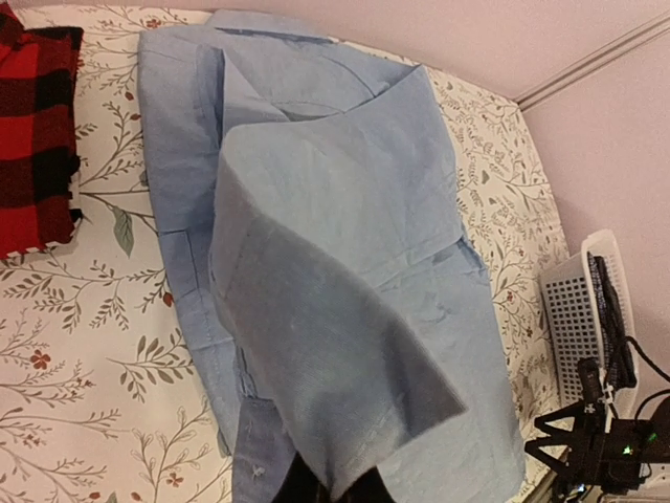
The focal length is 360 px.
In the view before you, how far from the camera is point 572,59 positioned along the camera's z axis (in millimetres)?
563

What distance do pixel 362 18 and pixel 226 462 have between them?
51.2 centimetres

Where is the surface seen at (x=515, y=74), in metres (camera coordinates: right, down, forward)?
(0.377, -0.352, 0.608)

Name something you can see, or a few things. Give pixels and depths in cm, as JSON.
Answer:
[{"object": "red-and-black plaid shirt", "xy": [37, 136], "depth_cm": 18.4}]

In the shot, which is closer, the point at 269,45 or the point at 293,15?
the point at 269,45

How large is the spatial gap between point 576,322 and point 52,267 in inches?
24.87

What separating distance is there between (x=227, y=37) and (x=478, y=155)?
15.86 inches

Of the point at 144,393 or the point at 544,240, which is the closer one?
the point at 144,393

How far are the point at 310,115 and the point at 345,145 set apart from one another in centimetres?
4.4

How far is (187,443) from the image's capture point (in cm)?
21.8

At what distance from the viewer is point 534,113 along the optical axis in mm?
715

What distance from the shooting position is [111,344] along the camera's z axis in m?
0.210

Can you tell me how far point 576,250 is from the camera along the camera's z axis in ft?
2.169

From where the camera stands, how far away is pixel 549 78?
63.0cm

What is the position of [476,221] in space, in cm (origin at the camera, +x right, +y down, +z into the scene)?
(20.0, -3.5, 46.5)

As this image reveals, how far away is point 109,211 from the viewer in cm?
23.1

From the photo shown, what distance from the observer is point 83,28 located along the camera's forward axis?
24.1cm

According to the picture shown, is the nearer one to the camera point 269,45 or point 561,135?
point 269,45
